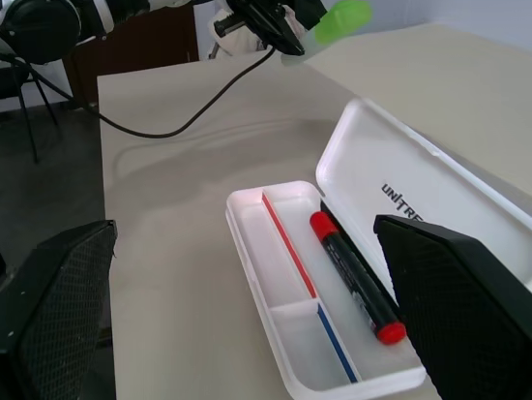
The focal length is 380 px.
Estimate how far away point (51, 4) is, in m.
0.28
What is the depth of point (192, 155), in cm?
44.6
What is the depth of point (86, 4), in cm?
31.2
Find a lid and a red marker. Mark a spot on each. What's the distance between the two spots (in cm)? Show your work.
Lid: at (378, 168), depth: about 29.0 cm
Red marker: at (384, 323), depth: about 23.7 cm
Offset across the image: about 10.4 cm
Depth offset = 29.0 - 23.7 = 5.3 cm
Total distance = sqrt(offset across the image^2 + depth offset^2) = sqrt(10.4^2 + 5.3^2) = 11.7 cm
